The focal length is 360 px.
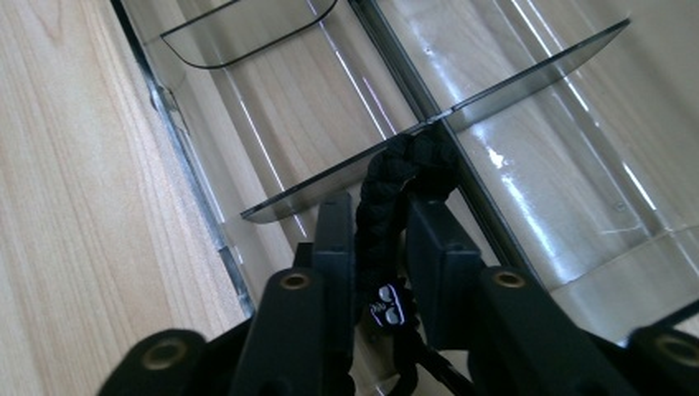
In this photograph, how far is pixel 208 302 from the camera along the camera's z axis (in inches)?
4.55

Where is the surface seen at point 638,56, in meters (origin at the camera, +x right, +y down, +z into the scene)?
(0.100, -0.049, 0.122)

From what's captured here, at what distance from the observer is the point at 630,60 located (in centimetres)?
12.2

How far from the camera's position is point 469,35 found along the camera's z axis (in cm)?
12.6

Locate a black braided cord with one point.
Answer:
[396,185]

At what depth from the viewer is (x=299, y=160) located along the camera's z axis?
12.1 cm

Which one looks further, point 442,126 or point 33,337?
point 33,337

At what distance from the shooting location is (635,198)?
0.115m

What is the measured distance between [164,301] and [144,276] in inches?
0.43

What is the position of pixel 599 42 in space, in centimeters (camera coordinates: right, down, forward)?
(7.2, -4.5, 10.2)

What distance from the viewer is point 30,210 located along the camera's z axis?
123mm

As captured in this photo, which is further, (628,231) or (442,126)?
(628,231)

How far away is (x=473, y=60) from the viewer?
0.124m

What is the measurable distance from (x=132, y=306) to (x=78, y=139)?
6.3 cm

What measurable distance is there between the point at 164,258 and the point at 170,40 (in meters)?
0.069

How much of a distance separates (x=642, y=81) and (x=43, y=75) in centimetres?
21.3

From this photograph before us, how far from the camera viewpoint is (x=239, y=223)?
0.119 m
